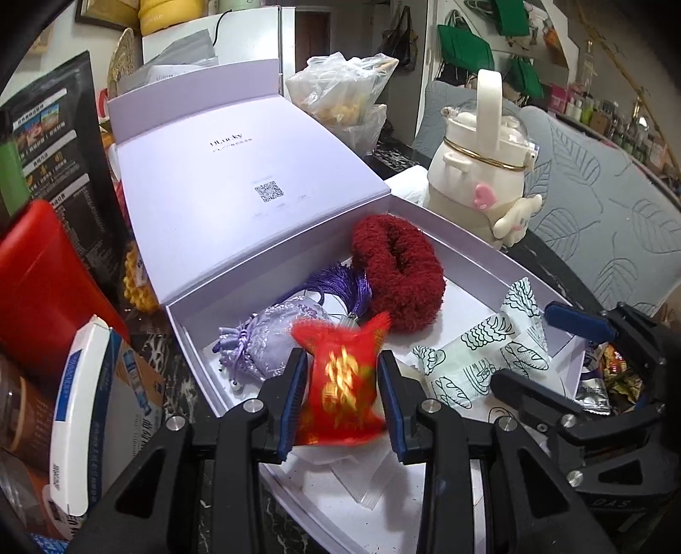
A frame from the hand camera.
Prompt: depth of pixel [402, 235]
Reply in plain English.
Response: Around 204 millimeters.

Prompt: Can you tell me whether pixel [413, 508] or pixel [211, 280] is closer to the camera? Reply in plain English.
Response: Going with pixel [413, 508].

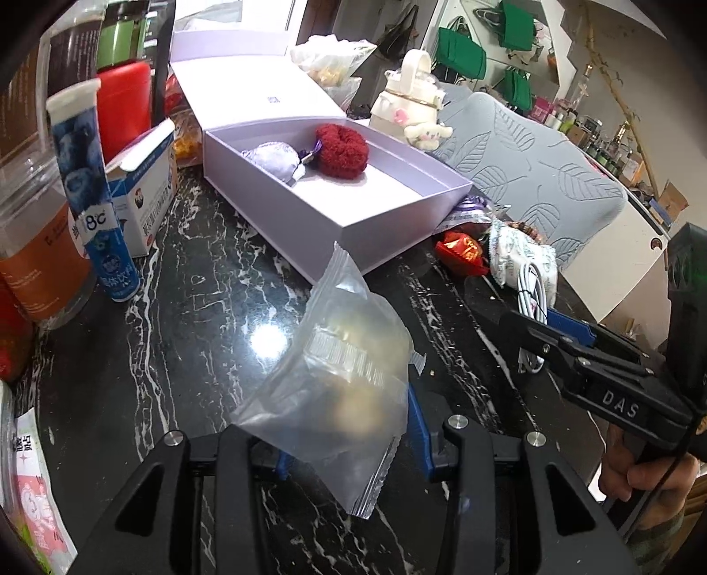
Prompt: depth of pixel [557, 410]
Reply in plain English.
Response: Around 168 millimeters.

Prompt: Can you tell me whether pixel [360, 381] or pixel [134, 352] is closer to the camera? Reply in plain English.
Response: Going with pixel [360, 381].

